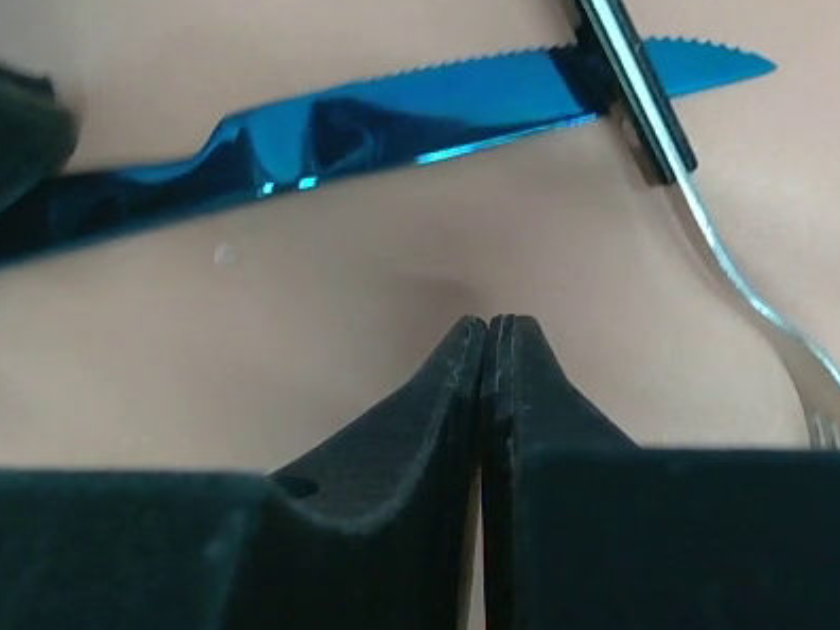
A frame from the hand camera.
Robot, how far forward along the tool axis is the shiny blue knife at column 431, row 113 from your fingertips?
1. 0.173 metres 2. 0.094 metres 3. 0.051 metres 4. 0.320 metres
3.

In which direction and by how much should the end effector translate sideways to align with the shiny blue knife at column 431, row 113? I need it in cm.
1.3 centimetres to the left.

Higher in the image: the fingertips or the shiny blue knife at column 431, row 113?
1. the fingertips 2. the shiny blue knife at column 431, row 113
2.

